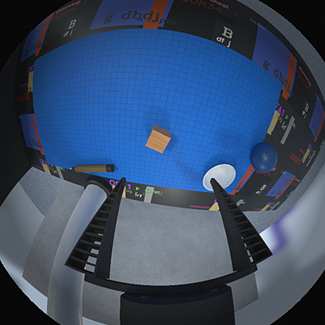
Depth estimate for the ball at x=263, y=157, please.
A: 11.5 in
B: 6.6 in
B
Which sits further from the lens, the bowl at x=221, y=175 or the cube at x=158, y=138?
A: the bowl
B: the cube
A
Tell me the distance from the viewpoint to the marker at x=94, y=168.
A: 9.6 in
B: 5.7 in
C: 3.4 in
D: 2.0 in
A
How far does pixel x=233, y=51 lie from the point of view of this shot?
A: 3.0 in
B: 1.4 in
C: 4.4 in
D: 2.0 in
C
I want to know how far the ball at x=263, y=157 is from the cube at x=158, y=138.
A: 7.9 in
B: 4.7 in
A
